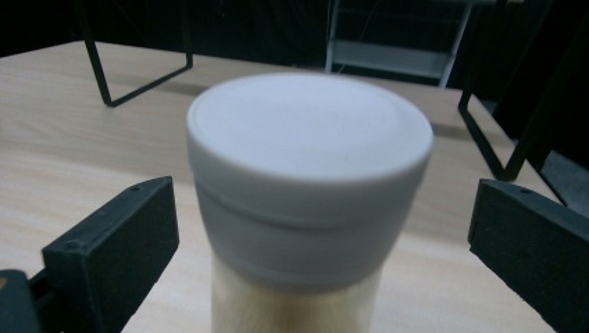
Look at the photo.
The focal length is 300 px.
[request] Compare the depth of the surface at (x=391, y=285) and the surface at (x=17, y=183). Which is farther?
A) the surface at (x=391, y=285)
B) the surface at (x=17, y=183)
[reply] B)
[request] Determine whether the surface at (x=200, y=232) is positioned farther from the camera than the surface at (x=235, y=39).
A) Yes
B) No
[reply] B)
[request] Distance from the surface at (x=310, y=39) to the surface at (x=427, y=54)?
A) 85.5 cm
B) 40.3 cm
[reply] A)
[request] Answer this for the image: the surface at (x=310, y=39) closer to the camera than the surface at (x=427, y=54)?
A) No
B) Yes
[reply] A)
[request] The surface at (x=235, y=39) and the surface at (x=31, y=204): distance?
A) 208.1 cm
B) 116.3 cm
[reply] A)
